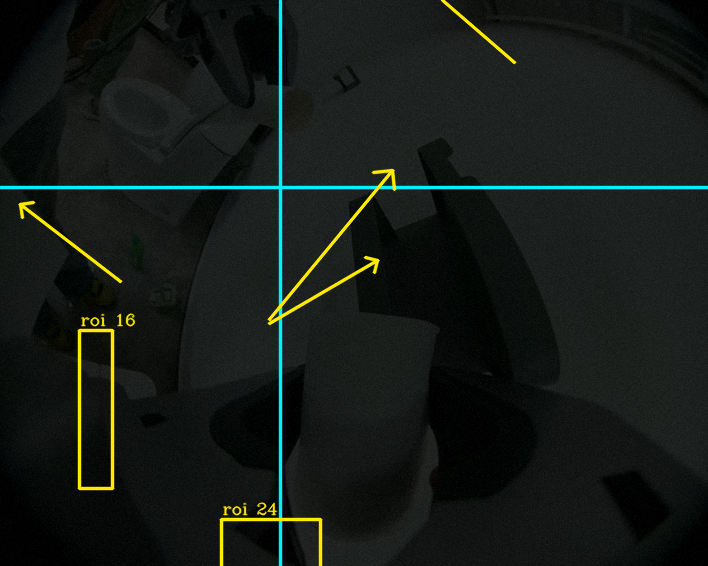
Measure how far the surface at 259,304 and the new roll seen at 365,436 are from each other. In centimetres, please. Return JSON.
{"result_cm": 32.3}
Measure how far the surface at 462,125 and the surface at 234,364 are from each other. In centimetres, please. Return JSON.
{"result_cm": 61.7}
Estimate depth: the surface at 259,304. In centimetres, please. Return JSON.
{"result_cm": 33.1}
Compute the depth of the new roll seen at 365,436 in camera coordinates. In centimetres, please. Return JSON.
{"result_cm": 7.0}
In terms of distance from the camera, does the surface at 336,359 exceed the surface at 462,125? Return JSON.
{"result": false}
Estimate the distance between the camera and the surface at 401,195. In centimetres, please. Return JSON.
{"result_cm": 23.2}
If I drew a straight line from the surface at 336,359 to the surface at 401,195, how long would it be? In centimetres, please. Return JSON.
{"result_cm": 22.9}
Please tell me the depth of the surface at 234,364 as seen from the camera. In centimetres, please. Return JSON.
{"result_cm": 32.7}
